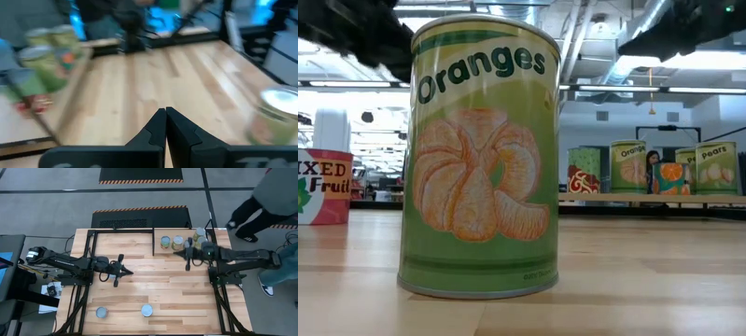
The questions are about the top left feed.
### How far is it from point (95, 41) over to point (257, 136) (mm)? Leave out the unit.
688

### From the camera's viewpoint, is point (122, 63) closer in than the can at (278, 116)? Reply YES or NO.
NO

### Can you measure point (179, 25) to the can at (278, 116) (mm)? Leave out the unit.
484

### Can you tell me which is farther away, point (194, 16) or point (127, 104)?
point (194, 16)

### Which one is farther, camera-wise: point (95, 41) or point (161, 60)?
point (95, 41)

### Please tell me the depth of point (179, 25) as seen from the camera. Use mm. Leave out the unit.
622

